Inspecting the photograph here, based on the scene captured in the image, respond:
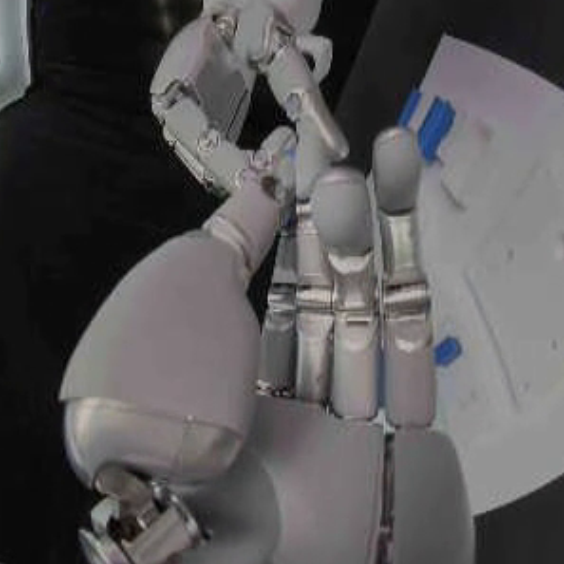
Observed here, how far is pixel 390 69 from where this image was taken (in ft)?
1.288

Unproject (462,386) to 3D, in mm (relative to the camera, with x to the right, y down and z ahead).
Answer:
(160, 76, 194)

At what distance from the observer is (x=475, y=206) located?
0.695 feet

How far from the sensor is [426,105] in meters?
0.285

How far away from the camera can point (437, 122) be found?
23.9cm

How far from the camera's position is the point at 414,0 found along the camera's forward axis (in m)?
0.315

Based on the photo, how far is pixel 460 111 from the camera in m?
0.227

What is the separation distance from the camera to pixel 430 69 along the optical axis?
0.279 m

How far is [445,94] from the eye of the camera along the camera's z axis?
25.1cm

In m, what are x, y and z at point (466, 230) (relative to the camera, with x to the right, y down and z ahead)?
(0.186, -0.036, 0.222)

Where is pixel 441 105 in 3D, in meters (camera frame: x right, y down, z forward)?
(0.183, -0.149, 0.230)

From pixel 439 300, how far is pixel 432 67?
0.835 ft

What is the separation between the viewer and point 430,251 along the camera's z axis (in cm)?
26.8
